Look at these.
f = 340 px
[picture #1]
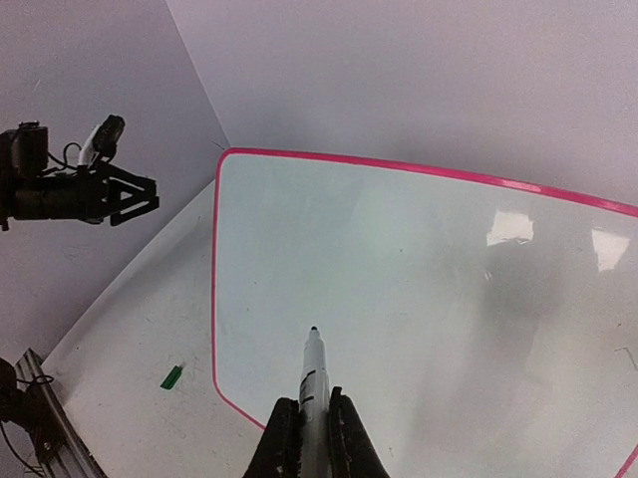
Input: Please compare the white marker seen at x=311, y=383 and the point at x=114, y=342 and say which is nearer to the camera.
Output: the white marker seen at x=311, y=383
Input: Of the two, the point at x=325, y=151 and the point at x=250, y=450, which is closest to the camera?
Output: the point at x=250, y=450
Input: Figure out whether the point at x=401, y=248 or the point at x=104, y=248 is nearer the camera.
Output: the point at x=401, y=248
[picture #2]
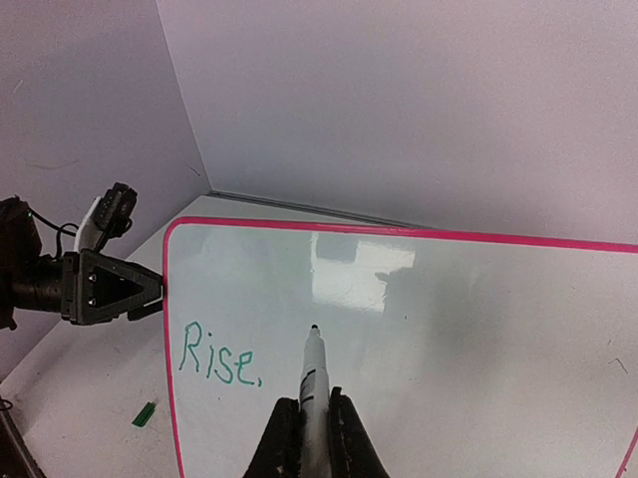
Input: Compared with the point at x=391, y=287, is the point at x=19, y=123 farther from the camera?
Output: yes
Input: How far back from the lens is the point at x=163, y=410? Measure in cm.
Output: about 41.6 centimeters
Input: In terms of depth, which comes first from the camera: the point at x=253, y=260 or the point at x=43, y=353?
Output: the point at x=253, y=260
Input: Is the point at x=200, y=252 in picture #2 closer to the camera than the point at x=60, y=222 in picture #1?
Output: yes
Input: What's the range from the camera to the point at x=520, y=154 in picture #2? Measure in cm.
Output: about 49.5 centimeters
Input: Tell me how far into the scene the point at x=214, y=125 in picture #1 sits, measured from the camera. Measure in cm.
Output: about 89.2 centimeters
